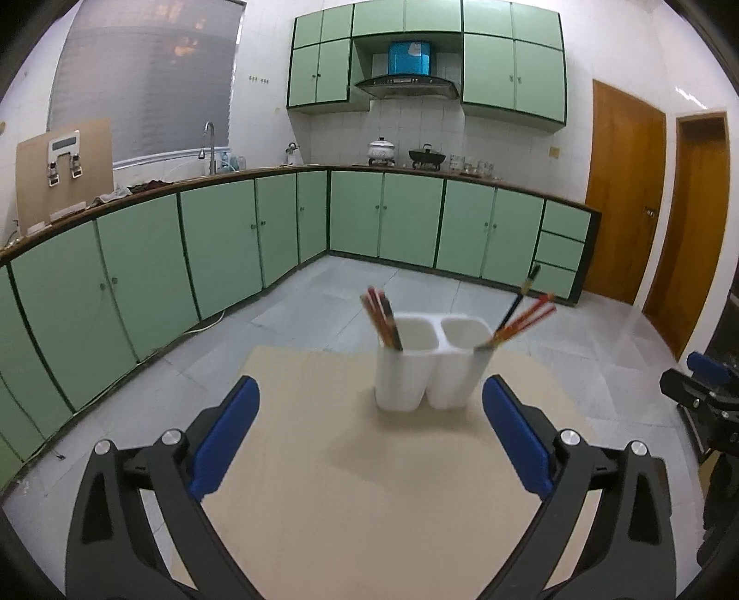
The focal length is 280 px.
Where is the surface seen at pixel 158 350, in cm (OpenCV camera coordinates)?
(-106.2, 23.9, 110.8)

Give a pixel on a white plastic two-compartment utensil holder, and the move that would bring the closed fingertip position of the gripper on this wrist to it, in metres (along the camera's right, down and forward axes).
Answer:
(432, 360), offset (0.073, 0.035, 0.199)

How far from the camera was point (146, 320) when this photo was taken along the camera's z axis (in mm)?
1020

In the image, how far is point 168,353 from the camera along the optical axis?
117.2 centimetres

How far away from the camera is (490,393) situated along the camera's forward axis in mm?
107

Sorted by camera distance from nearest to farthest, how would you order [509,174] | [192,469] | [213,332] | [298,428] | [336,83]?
1. [192,469]
2. [298,428]
3. [213,332]
4. [336,83]
5. [509,174]

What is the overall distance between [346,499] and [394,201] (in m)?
2.12

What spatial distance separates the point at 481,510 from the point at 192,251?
1.49 meters

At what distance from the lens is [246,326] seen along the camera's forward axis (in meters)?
1.46

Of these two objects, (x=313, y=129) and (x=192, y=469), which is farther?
(x=313, y=129)

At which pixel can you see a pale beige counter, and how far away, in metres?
(370, 485), 0.282 metres

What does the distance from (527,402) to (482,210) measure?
5.841 feet

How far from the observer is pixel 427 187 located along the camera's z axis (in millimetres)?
1963

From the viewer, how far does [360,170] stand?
6.895 ft

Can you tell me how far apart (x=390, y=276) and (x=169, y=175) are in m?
1.78

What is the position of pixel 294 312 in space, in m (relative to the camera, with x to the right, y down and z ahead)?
(-0.450, 0.059, 1.625)

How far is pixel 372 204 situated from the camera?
7.204ft

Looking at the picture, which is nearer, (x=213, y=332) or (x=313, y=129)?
(x=213, y=332)

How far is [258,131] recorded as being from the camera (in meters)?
1.97
